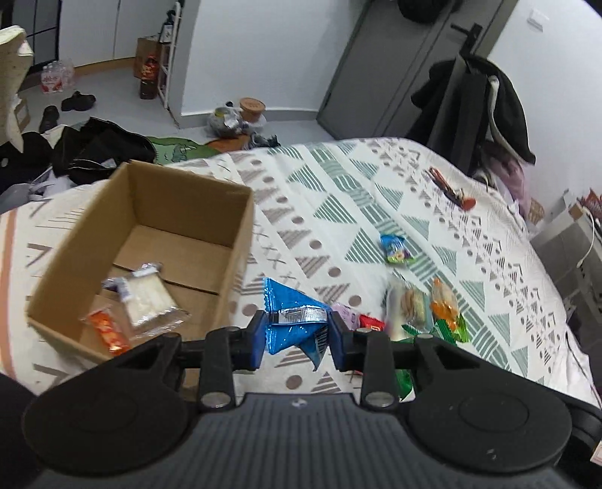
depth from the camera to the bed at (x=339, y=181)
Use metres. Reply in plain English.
The image puts the bed at (x=339, y=181) at a depth of 0.502 metres.
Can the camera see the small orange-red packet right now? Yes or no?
yes
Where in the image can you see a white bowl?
I don't see any white bowl in this image.
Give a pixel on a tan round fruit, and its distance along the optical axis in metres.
I don't see any tan round fruit in this image.
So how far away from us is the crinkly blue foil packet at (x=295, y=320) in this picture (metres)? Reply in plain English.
Relative to the camera, the crinkly blue foil packet at (x=295, y=320) sits at a depth of 0.137 metres.
